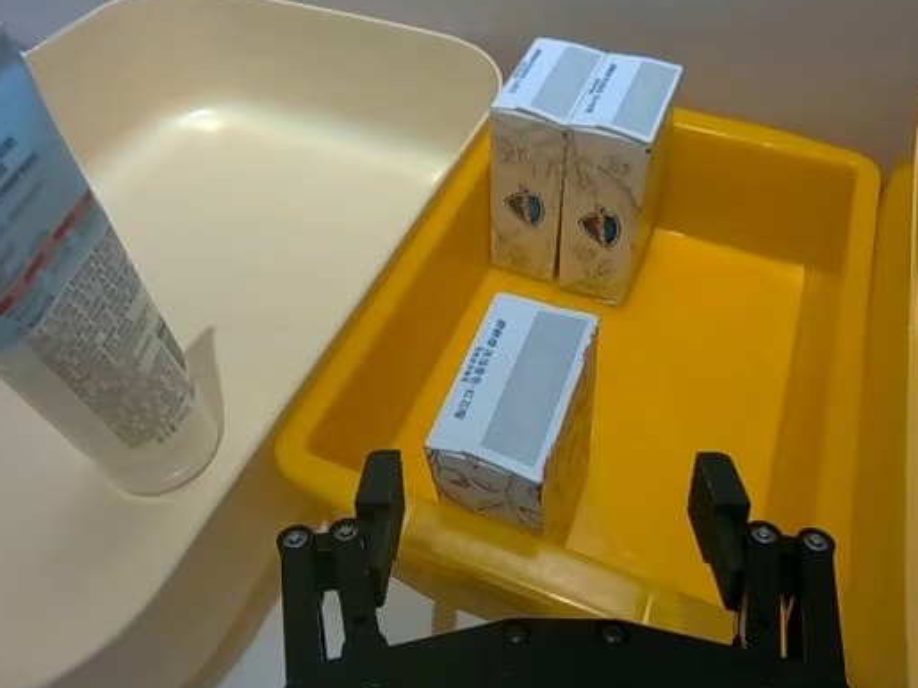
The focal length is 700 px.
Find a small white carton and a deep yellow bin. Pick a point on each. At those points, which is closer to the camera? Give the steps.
Small white carton: pixel (508, 442), depth: about 19.2 cm
Deep yellow bin: pixel (729, 352), depth: about 33.9 cm
Compare the depths: 19.2 < 33.9
Closer: small white carton
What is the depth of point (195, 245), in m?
0.386
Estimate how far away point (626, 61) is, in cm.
31.1
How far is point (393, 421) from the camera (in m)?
0.300
